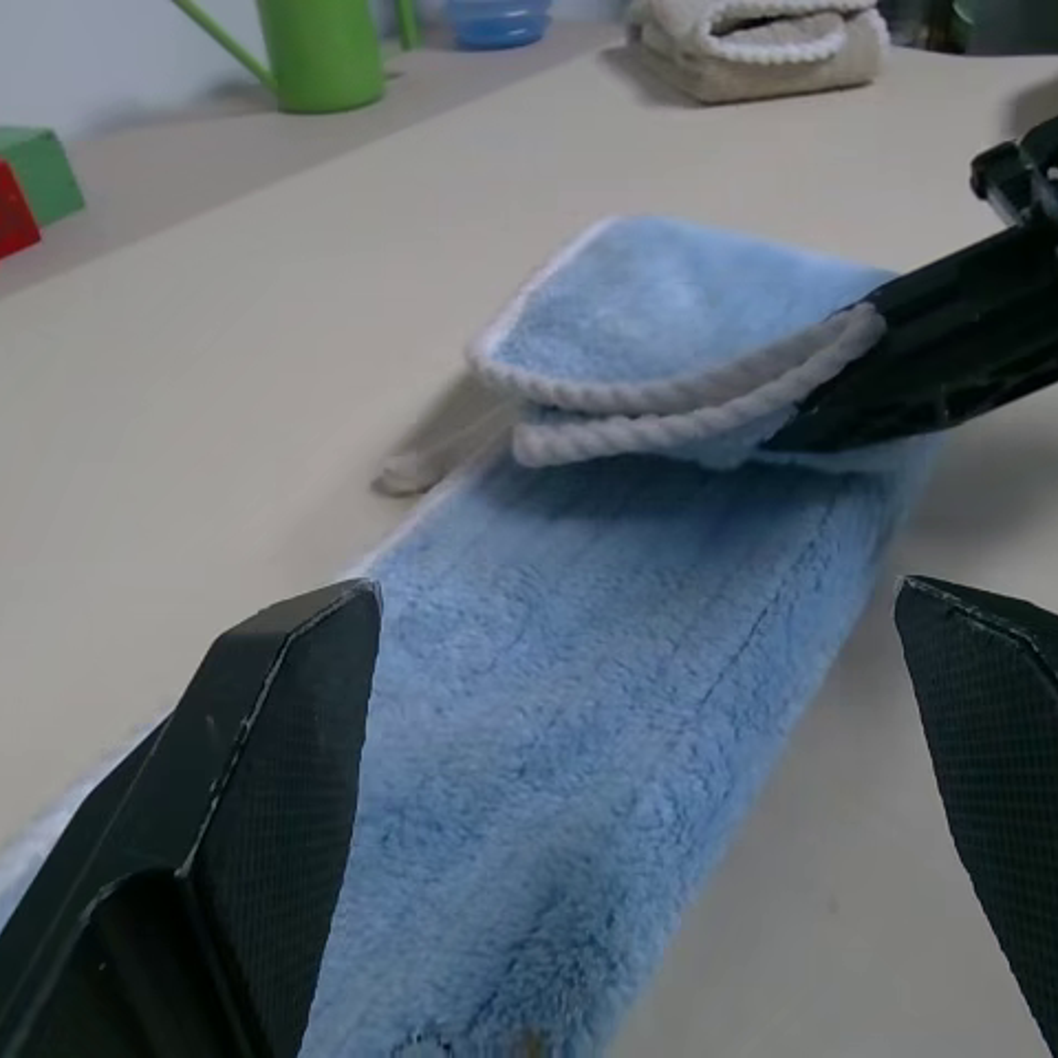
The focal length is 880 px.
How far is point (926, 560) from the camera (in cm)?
20.4
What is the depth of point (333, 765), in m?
0.085
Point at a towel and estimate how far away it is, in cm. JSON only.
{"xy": [721, 49], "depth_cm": 49.7}
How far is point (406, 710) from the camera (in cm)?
17.2
